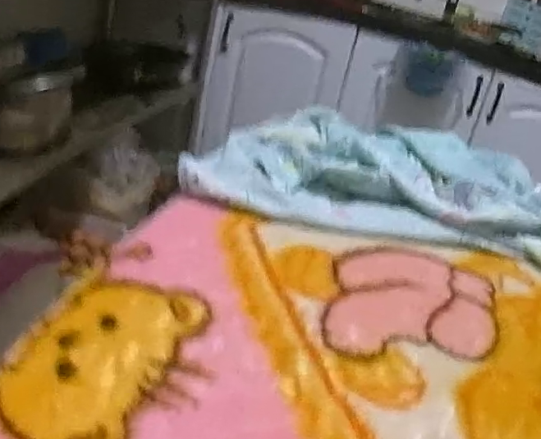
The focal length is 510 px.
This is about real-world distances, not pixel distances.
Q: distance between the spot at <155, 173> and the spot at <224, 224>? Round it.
~0.88 meters.

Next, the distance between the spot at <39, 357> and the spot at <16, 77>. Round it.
~0.73 meters.

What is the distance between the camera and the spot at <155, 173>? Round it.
~1.27 meters.

